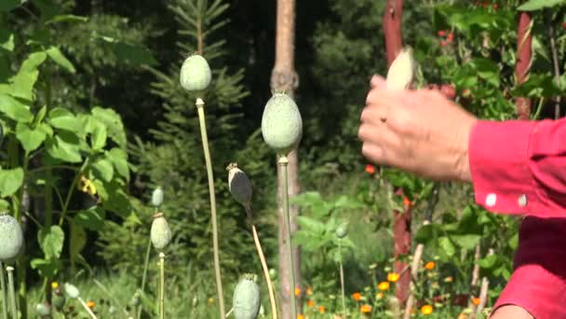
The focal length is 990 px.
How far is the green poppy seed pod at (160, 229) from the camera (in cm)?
156.2
